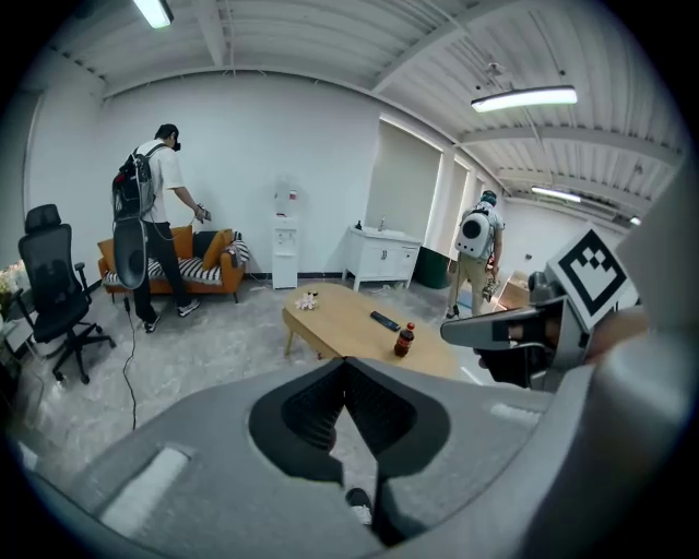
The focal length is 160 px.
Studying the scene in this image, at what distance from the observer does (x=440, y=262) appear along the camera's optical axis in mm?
2420

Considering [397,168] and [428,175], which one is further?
[428,175]

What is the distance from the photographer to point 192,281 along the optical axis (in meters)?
1.196

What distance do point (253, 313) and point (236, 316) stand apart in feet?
0.534

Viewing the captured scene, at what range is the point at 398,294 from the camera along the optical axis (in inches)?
89.54

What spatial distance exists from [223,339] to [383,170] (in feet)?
9.122

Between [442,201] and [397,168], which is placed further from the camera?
[442,201]

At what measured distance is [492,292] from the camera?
1.465 m

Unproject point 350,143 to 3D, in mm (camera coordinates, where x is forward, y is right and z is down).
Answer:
(1830, 59, -1770)

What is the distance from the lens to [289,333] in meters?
1.022

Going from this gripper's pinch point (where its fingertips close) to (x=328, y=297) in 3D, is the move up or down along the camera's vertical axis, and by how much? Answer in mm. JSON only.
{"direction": "down", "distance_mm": 71}

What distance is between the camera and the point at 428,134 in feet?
6.963

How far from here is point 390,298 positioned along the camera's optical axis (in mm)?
2126

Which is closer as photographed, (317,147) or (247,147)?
(247,147)

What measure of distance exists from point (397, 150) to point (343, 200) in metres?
1.238

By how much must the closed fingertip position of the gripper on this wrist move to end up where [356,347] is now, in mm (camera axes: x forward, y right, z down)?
(560, 38, 243)

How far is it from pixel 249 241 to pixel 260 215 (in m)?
0.351

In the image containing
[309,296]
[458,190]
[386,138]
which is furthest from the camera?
[458,190]

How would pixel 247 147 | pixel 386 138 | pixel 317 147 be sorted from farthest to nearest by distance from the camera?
pixel 386 138 > pixel 317 147 > pixel 247 147

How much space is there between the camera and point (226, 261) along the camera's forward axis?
1.295 meters

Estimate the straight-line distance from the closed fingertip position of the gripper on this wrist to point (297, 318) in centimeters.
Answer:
74.7

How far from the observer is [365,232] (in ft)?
6.290

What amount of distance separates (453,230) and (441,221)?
0.762 m

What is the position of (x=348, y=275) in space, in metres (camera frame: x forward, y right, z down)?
(2.540, 0.051, -0.033)

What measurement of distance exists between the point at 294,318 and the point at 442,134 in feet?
12.111

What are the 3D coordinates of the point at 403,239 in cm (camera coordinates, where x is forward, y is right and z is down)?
(209.3, 76.5, -50.6)

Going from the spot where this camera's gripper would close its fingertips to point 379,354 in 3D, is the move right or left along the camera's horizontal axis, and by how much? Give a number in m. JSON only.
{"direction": "right", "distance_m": 0.134}
